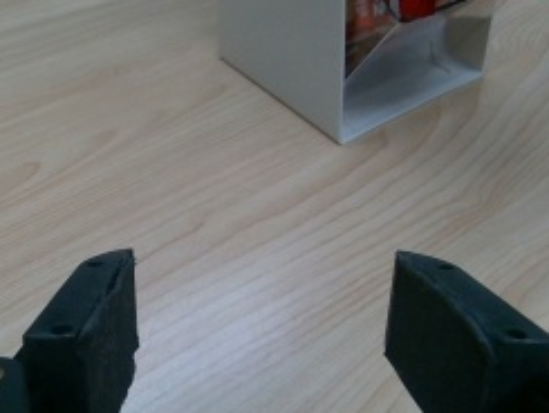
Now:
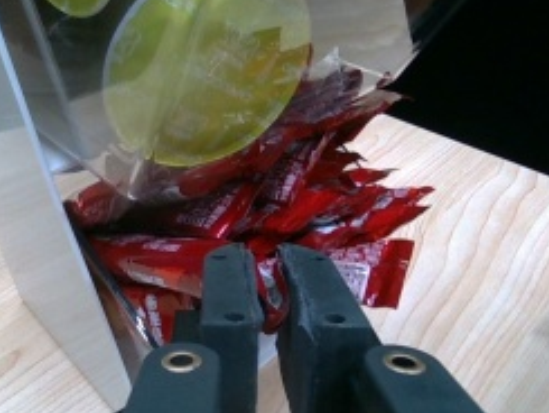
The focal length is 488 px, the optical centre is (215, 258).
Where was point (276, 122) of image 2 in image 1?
out of view
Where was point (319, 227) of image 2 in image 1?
out of view
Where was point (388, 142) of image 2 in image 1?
out of view
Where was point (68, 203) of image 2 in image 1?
out of view
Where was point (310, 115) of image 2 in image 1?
out of view
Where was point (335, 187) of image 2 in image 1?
out of view
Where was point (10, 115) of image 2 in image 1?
out of view
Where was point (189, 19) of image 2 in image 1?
out of view
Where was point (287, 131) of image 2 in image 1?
out of view
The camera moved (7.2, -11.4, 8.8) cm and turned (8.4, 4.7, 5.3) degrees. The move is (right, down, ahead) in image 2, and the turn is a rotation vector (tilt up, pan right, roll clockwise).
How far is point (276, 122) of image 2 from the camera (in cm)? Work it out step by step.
Match in image 1: out of view, so can't triangulate
Depth: about 14.4 cm
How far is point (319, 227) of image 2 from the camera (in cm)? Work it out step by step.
Match in image 1: out of view, so can't triangulate
Depth: about 17.4 cm
